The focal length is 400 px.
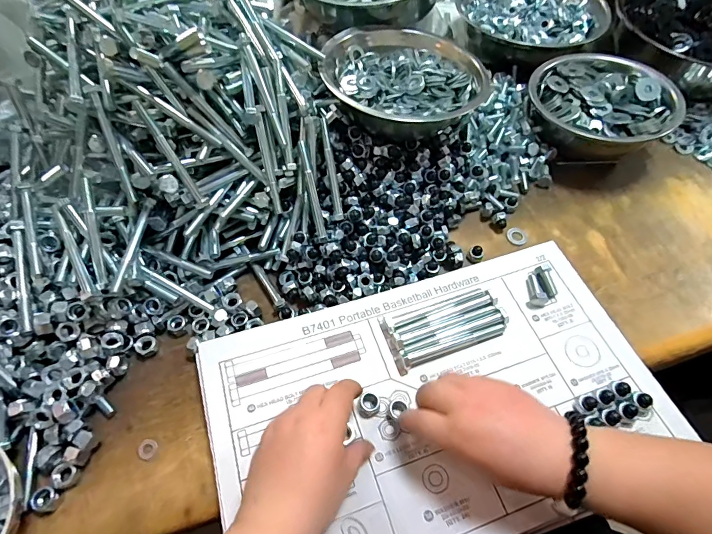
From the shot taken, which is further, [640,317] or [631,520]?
[640,317]

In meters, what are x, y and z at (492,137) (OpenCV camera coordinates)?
(0.169, -0.160, 0.499)

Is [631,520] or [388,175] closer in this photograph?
[631,520]

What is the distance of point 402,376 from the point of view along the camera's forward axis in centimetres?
36.4

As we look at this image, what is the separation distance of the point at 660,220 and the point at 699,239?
0.154ft

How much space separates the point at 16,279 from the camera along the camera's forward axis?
35.8 cm

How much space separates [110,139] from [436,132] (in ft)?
1.112

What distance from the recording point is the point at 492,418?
10.50 inches

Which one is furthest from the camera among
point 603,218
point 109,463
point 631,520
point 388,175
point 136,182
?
point 603,218

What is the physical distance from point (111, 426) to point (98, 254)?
6.18 inches

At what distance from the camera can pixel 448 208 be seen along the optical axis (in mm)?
462

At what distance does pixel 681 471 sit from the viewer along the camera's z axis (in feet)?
0.808

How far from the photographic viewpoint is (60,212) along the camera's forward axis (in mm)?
378

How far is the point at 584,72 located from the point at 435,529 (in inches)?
22.11

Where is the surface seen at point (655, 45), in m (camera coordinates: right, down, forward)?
(0.403, -0.299, 0.543)

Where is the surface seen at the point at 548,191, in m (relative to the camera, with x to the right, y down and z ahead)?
(0.240, -0.095, 0.503)

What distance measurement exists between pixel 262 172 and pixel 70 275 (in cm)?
20.0

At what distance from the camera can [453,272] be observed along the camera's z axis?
42.7 centimetres

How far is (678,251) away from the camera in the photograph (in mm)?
466

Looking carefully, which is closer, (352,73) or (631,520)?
(631,520)

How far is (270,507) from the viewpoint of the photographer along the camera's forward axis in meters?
0.242

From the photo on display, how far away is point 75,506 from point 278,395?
0.594 feet

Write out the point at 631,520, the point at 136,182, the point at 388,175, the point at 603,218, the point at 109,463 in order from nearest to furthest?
1. the point at 631,520
2. the point at 109,463
3. the point at 136,182
4. the point at 388,175
5. the point at 603,218
